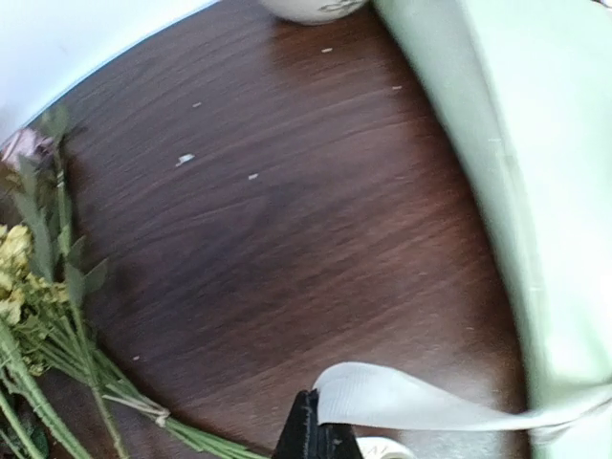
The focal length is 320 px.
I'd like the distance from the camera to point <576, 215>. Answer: Approximately 16.1cm.
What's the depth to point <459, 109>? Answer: Approximately 18.1cm.
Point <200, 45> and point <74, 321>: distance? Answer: Approximately 24.9cm.
